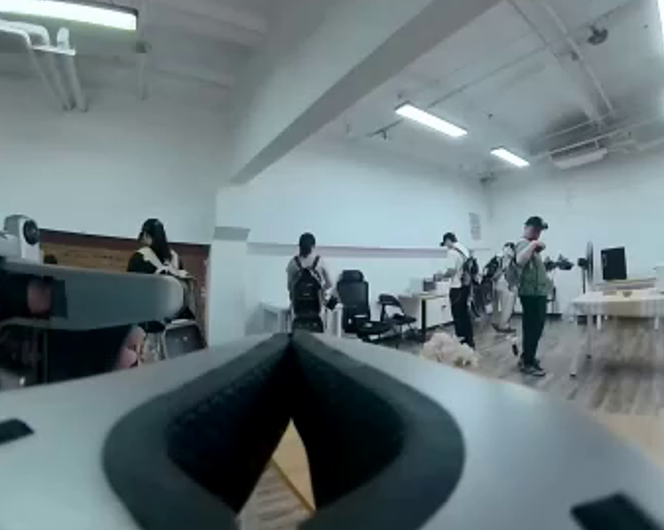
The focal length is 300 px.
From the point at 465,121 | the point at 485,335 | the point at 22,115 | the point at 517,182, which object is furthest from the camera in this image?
the point at 517,182

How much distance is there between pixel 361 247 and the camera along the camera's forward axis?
4.305 m

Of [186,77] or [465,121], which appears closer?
[186,77]

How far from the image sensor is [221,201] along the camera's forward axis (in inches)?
115.45

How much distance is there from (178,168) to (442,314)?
4769mm

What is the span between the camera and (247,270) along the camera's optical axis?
3.501 meters

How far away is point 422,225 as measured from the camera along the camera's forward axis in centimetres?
502.3

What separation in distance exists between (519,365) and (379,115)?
3.546 meters

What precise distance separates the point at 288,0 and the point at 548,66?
10.456 ft

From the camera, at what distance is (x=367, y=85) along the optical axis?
1.307m

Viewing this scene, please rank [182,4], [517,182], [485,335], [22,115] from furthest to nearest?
[517,182]
[485,335]
[22,115]
[182,4]

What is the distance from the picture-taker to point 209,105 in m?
2.973

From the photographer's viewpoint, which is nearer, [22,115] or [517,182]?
[22,115]

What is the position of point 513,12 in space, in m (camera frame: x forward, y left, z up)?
(1.929, -1.782, 2.171)

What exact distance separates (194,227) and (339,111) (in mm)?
2194

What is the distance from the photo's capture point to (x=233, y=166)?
9.226 ft

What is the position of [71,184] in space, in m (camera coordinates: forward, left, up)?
(2.257, 2.603, 0.682)

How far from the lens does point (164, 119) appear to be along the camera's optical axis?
8.918 ft

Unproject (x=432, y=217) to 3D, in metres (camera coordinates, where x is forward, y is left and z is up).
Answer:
(5.178, -1.789, 0.787)

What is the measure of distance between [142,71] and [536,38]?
400.7 cm

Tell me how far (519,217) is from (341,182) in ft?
12.786

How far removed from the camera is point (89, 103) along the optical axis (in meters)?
2.224

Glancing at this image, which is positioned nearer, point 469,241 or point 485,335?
point 485,335
